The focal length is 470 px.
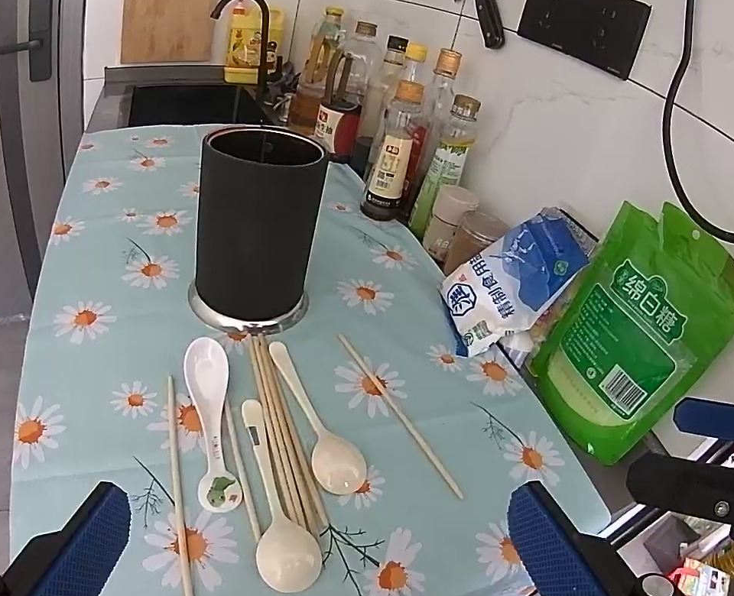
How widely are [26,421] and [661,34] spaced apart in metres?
0.653

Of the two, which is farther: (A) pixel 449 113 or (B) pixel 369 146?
(B) pixel 369 146

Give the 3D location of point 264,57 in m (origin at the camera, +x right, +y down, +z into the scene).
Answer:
(-0.254, -0.645, 1.118)

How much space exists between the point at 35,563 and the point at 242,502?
25.0cm

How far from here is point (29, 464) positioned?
260 mm

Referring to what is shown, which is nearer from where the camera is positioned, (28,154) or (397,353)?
(397,353)

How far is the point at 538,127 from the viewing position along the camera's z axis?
20.03 inches

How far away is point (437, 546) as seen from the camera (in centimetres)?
29.9

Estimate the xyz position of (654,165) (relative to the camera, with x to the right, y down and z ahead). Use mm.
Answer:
(274, -133, 378)

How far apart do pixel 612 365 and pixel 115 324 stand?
1.502ft

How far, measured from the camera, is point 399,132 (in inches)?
24.05

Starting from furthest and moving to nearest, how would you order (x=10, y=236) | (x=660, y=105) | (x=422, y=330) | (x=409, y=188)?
(x=10, y=236) → (x=409, y=188) → (x=422, y=330) → (x=660, y=105)

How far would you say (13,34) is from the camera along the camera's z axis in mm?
878

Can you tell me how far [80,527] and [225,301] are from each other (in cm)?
34.8

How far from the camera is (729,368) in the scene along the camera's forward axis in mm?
326

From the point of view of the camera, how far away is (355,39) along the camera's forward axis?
0.724m

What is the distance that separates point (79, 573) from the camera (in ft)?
0.227
